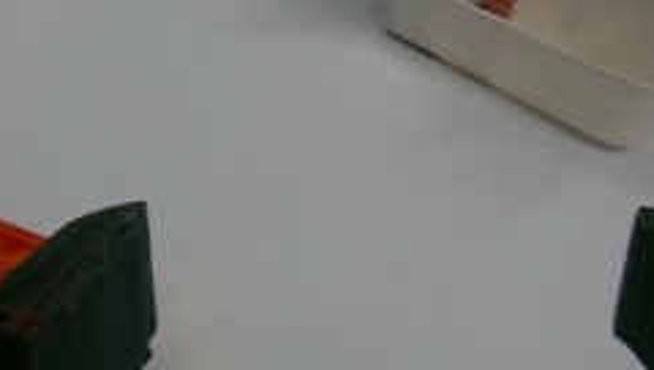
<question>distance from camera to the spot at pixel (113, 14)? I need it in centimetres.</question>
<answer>41.8 centimetres</answer>
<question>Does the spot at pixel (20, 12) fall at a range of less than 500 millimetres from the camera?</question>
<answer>yes</answer>
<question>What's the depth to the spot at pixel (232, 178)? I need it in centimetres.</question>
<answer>29.7 centimetres</answer>
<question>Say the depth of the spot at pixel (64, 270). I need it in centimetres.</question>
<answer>7.2 centimetres</answer>
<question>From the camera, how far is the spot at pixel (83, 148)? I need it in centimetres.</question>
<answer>29.5 centimetres</answer>
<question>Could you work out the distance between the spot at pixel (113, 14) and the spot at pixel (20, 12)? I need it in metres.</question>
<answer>0.058 metres</answer>
